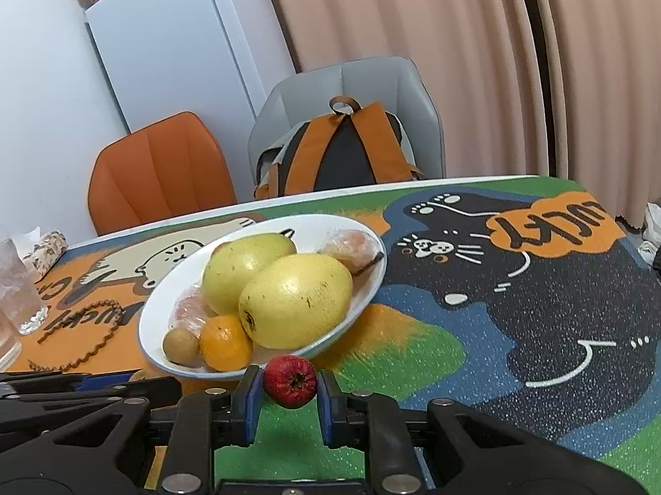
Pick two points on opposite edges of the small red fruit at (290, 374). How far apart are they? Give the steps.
Physical size ≈ 2.0 cm
Opposite edges: (290, 355), (290, 409)
Size in pixels = 409 − 355 = 54 px
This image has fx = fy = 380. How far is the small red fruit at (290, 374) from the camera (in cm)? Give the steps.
Distance from the camera = focal length × physical size / size in pixels = 380 × 2.0 / 54 = 14.1 cm
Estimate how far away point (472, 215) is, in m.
0.35
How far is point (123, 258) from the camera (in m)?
0.55
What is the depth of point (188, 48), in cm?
95.9
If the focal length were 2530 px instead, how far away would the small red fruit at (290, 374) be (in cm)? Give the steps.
Distance from the camera = focal length × physical size / size in pixels = 2530 × 2.0 / 54 = 93.7 cm
